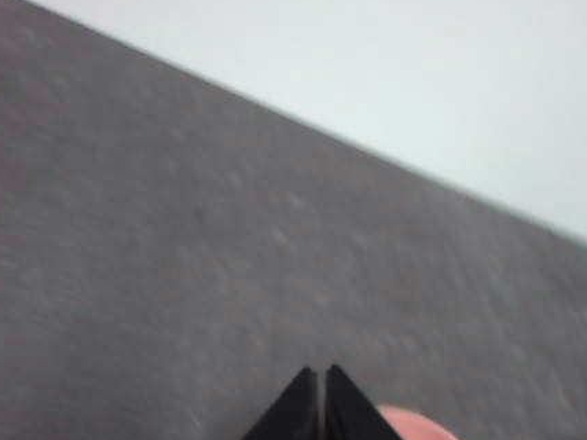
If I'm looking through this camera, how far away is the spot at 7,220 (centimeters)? That's 43.5 centimeters.
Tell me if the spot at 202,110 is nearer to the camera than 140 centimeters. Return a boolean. true
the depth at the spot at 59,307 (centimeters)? Maybe 39.7 centimeters.
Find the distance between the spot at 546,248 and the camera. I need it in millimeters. 820 millimeters, roughly.
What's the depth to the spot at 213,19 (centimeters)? That's 70.4 centimeters.
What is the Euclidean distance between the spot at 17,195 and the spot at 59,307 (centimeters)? 10.6 centimeters or so.
